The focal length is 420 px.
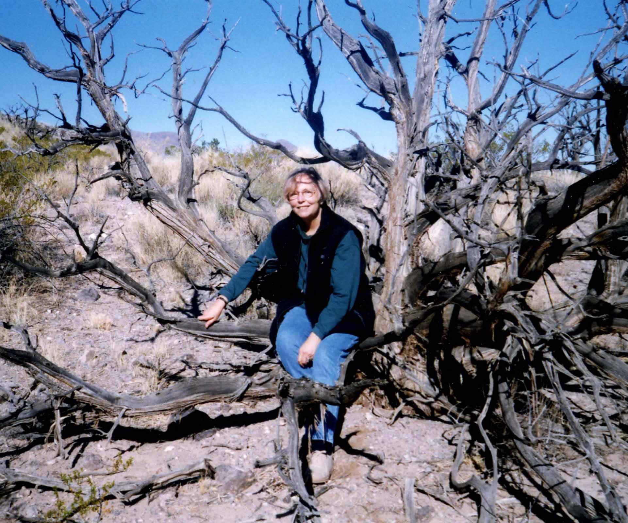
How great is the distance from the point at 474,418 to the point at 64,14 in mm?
4309

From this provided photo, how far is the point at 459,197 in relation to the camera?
310 centimetres

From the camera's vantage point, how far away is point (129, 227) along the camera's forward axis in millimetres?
7258

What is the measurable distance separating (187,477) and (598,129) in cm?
382

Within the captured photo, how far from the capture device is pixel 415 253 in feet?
10.5

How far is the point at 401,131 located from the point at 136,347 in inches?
129

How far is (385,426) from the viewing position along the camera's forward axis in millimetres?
3086

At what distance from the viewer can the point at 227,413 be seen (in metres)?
3.38

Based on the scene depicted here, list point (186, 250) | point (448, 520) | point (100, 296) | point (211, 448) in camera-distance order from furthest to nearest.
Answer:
point (186, 250) > point (100, 296) > point (211, 448) > point (448, 520)

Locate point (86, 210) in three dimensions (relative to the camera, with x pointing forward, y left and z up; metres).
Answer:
(7.86, 4.28, 0.95)

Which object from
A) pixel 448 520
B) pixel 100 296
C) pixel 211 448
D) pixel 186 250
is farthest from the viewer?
pixel 186 250

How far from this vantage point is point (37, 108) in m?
3.53

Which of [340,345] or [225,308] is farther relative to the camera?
[225,308]

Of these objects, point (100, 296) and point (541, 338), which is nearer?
point (541, 338)

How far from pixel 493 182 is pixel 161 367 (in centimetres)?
325

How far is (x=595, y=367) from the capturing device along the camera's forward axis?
254cm

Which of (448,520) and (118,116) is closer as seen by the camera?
(448,520)

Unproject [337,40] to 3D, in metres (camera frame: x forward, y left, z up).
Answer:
(3.20, -0.18, 1.69)

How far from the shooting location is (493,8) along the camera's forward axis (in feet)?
16.1

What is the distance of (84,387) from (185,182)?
176 centimetres

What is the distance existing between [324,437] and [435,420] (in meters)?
0.96

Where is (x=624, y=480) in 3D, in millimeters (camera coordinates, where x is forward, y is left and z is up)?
(2467, -1830, -1291)

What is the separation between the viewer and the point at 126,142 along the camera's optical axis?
3.37 metres
